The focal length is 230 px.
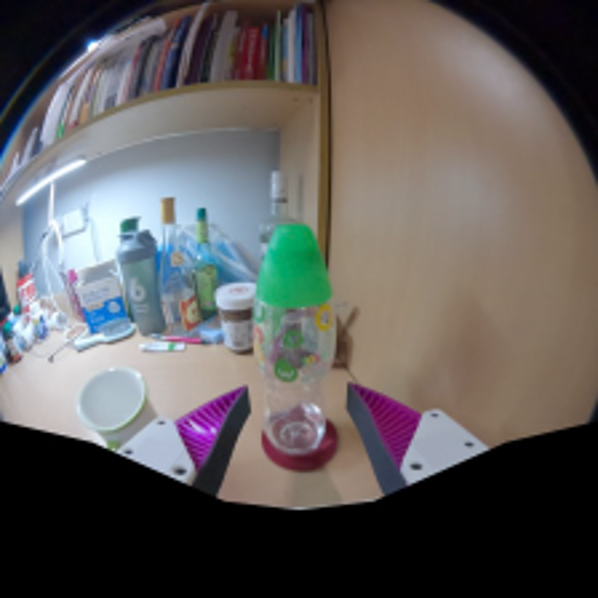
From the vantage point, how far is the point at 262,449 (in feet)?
0.748

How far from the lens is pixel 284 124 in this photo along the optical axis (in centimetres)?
44.5

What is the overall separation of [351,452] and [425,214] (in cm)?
26.8

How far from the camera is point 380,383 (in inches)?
11.10

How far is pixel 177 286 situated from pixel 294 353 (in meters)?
0.358

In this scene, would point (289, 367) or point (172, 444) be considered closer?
point (172, 444)

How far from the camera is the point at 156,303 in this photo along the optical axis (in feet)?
1.350

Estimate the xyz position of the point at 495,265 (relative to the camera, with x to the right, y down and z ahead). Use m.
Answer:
(0.143, -0.024, 0.123)

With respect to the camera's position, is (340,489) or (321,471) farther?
(321,471)

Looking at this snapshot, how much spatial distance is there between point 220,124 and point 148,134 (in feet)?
0.586

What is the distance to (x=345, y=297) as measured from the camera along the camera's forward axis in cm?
35.1

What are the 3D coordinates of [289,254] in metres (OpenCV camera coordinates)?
(-0.006, -0.026, 0.143)

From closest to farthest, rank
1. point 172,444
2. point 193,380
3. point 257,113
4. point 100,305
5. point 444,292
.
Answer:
point 172,444, point 444,292, point 193,380, point 257,113, point 100,305

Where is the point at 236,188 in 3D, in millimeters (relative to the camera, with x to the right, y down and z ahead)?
(-188, -328, 628)

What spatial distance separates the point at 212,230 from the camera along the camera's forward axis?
451mm

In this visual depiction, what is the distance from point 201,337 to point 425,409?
0.393 metres

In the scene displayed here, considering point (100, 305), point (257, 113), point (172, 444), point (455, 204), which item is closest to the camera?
point (172, 444)

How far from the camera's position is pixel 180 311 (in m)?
0.416

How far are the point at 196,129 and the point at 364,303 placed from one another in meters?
0.543

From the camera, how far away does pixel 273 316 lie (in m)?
0.149

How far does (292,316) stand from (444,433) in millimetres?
111

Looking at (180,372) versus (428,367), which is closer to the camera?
(428,367)

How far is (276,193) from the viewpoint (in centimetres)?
39.9
